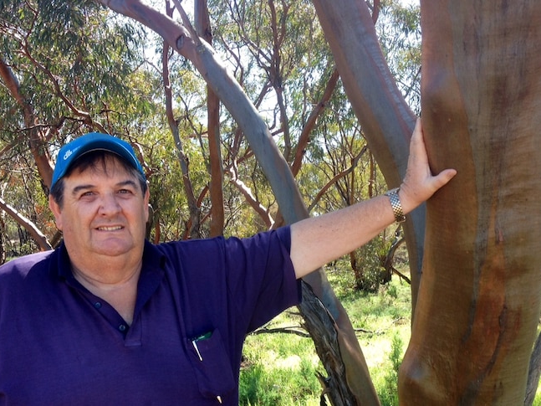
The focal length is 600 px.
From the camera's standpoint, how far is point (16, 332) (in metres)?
1.33

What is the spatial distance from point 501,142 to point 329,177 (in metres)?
16.7

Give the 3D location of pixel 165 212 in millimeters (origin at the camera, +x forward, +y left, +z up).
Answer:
(8584, 1494, -131)

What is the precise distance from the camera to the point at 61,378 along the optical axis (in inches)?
51.1

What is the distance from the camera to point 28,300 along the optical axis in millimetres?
1385

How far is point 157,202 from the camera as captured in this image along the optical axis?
8.35m

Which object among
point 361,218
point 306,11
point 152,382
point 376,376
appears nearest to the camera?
point 152,382

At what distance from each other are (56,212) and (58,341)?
0.42 metres

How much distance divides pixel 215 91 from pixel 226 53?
7236 mm

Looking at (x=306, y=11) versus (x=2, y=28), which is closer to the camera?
(x=2, y=28)

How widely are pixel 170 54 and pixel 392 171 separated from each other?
9130mm

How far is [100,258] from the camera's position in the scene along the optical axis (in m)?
1.51

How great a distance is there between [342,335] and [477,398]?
1565 mm

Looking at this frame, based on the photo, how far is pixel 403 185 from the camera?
59.4 inches

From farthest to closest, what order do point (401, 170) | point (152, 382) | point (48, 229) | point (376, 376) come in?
point (48, 229) → point (376, 376) → point (401, 170) → point (152, 382)

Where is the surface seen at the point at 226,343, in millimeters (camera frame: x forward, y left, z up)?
(1503, 111, -350)

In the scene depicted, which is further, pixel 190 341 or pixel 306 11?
pixel 306 11

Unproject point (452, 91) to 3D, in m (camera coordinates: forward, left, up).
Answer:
(1.24, -0.37, 0.23)

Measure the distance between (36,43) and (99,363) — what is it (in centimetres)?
607

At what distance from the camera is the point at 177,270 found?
1556mm

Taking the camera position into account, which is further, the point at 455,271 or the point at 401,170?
the point at 401,170

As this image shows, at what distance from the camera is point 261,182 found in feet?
36.3

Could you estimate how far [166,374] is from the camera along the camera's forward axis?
1352mm
